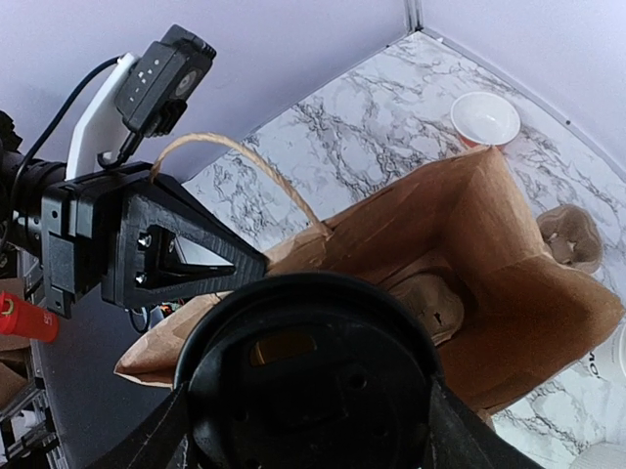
In this image, the depth of the point at (156,24) is roughly 17.7 in.
From where the picture was taken, the point at (124,289) is about 6.1 in away.
The segment joining the point at (246,114) and the point at (511,59) has a length of 22.3 in.
Comparing the point at (355,130) with the point at (82,232), the nearer to the camera is the point at (82,232).
Looking at the point at (511,59) and the point at (356,377), the camera sits closer to the point at (356,377).
The camera depth at the point at (246,114) is 26.8 in.
The point at (355,130) lies at a distance from the point at (356,377) of about 22.3 in.
